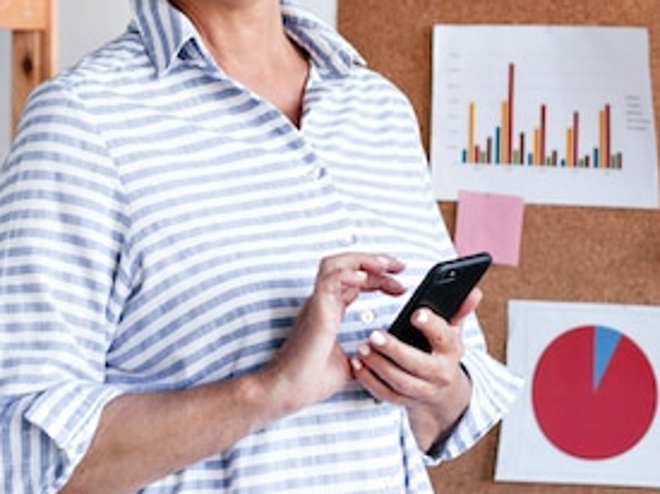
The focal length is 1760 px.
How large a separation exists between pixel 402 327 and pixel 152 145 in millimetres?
236

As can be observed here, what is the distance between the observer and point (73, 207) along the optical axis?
1.30 metres

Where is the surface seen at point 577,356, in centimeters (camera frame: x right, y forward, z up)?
(31, 220, -14)

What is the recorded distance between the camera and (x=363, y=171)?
57.8 inches

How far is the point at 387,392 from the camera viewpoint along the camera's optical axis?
4.40ft

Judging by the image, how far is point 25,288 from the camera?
1.29 m

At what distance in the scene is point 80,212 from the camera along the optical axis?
4.28 ft

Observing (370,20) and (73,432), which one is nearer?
(73,432)

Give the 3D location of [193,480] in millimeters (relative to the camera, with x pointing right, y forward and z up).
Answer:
(-104, 1346, -177)

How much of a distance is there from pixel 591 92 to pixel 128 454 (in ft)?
3.51

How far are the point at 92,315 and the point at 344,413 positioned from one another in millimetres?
217

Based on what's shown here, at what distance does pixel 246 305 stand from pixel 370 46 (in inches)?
39.0

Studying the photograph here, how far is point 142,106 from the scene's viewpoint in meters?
1.36

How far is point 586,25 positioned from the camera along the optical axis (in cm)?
218

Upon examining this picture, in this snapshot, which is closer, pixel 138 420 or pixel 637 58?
pixel 138 420

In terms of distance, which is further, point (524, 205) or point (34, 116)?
point (524, 205)

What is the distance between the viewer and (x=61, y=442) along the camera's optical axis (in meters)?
1.25

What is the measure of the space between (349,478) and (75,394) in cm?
24

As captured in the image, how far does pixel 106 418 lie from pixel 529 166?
104cm

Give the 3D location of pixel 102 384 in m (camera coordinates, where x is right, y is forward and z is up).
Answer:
(-0.17, 1.30, -0.10)

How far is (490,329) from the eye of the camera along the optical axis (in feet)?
7.36
